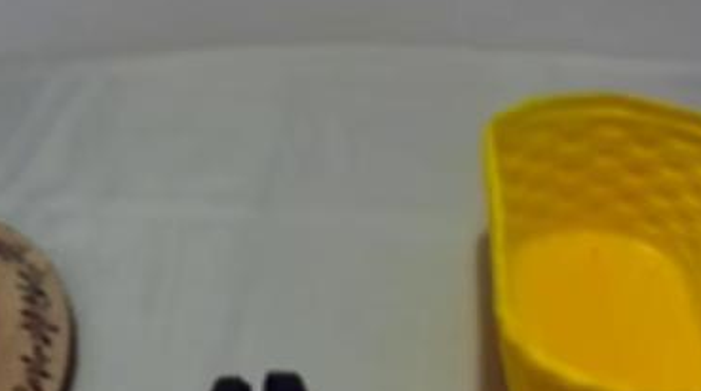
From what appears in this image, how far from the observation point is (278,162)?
1.819 feet

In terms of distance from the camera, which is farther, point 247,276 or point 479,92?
point 479,92

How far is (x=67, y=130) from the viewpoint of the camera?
589 mm

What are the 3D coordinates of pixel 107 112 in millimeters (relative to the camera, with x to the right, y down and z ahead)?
(-207, -72, 606)

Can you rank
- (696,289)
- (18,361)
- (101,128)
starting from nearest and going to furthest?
1. (18,361)
2. (696,289)
3. (101,128)

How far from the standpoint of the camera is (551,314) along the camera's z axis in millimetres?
438

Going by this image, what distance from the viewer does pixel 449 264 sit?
47.4 centimetres

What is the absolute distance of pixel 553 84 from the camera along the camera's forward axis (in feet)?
2.081

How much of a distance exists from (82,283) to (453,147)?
29.2 centimetres

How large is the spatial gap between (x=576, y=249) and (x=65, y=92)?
0.459 meters

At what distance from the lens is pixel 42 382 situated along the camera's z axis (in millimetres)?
383

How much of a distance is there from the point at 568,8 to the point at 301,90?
25.6 centimetres

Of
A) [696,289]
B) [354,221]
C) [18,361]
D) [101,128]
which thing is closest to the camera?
[18,361]

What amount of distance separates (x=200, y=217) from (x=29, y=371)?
0.544ft

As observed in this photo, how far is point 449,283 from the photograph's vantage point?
0.462m

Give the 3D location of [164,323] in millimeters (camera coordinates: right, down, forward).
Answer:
(-113, 78, 435)

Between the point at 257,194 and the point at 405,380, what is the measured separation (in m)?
0.186

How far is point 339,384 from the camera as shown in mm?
403

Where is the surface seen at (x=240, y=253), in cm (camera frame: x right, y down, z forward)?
(-7.2, 3.8, 48.1)

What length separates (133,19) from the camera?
675 mm

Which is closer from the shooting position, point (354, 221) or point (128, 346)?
point (128, 346)

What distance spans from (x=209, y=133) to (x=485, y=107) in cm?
22.8

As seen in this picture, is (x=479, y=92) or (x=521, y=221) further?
(x=479, y=92)
